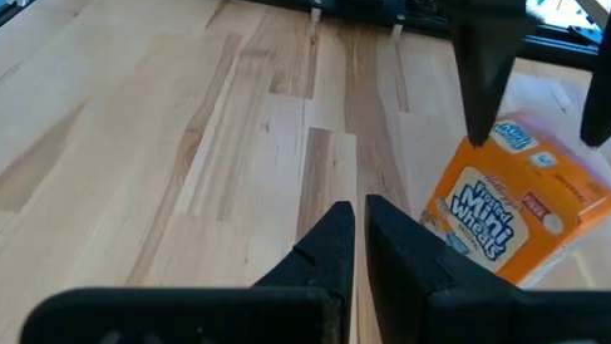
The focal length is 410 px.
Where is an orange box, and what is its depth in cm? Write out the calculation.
Pixel: (520, 198)
Opposite edges: (456, 151), (565, 246)
Span in pixels = sqrt((565 - 456)^2 + (246 - 151)^2) = 145 px
Physical span: about 7.1 cm
Depth = focal length * physical span / span in pixels = 410 * 7.1 / 145 = 20.1 cm
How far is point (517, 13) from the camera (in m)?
0.152
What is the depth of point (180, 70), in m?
0.402
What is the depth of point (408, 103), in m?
0.429
